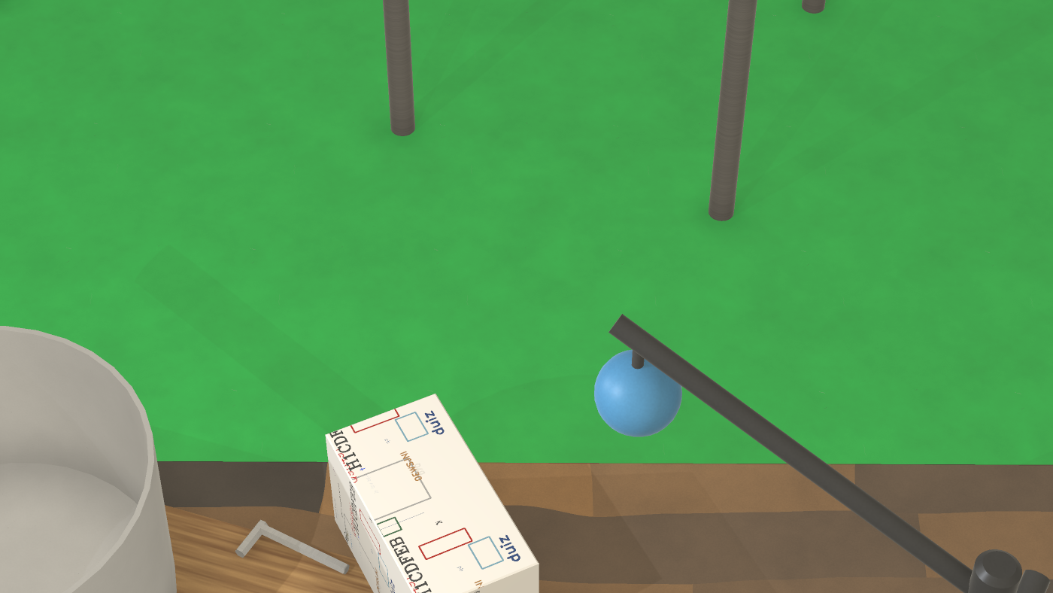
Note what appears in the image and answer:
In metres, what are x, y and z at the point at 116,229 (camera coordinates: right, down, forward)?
(-0.446, -0.072, 2.200)

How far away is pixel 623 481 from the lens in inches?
45.53

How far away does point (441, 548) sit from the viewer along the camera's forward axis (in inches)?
40.48

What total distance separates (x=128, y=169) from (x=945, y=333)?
914mm

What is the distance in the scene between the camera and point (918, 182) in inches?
88.71

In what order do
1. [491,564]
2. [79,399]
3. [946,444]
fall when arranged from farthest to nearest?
[946,444]
[79,399]
[491,564]

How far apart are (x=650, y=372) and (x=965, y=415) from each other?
4.877 feet

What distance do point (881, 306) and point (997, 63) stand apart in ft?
1.414

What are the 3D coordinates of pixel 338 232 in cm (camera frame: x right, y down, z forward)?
(-20.4, -6.9, 219.8)

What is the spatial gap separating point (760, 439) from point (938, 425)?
4.828 ft

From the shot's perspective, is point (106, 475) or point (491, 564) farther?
point (106, 475)

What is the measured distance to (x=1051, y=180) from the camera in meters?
2.256

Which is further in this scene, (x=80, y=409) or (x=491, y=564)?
(x=80, y=409)

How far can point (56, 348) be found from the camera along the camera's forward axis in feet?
3.539

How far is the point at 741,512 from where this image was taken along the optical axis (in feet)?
3.746

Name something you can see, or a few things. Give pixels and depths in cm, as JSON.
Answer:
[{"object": "ball", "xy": [635, 396], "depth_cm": 59.6}]

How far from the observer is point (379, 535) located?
3.403ft

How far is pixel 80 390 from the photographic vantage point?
1.097m
